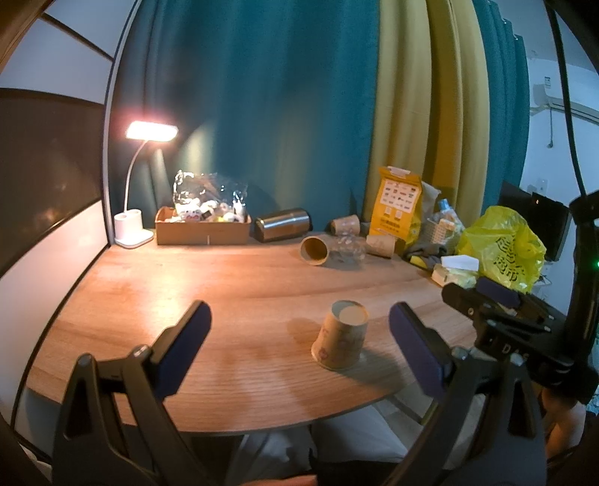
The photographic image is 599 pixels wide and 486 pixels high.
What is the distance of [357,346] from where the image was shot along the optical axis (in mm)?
270

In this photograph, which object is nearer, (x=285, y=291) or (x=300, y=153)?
(x=285, y=291)

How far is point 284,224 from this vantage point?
2.116 ft

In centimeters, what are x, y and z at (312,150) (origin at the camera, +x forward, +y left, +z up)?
(67.2, -4.6, 28.9)

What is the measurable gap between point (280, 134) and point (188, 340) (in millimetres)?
647

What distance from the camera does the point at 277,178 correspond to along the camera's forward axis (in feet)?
2.271

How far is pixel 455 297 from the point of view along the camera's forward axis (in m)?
0.150

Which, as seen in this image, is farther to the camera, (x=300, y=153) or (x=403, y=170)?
(x=300, y=153)

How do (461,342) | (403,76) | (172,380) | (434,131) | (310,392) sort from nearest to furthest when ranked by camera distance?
(172,380)
(310,392)
(461,342)
(403,76)
(434,131)

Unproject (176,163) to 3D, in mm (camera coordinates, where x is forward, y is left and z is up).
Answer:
(542, 332, 220)

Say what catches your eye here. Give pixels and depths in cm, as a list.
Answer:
- printed paper cup (340, 337): 26.0 cm
- wooden table (232, 284): 43.1 cm

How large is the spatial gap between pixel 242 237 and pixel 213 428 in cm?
48.1

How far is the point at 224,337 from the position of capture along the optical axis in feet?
0.994

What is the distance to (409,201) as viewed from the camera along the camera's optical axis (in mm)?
617

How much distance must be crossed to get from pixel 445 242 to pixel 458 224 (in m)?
0.075

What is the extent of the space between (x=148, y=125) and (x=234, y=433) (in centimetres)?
56.9

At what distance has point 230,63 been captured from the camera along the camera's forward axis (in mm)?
464

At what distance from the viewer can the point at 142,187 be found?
517mm
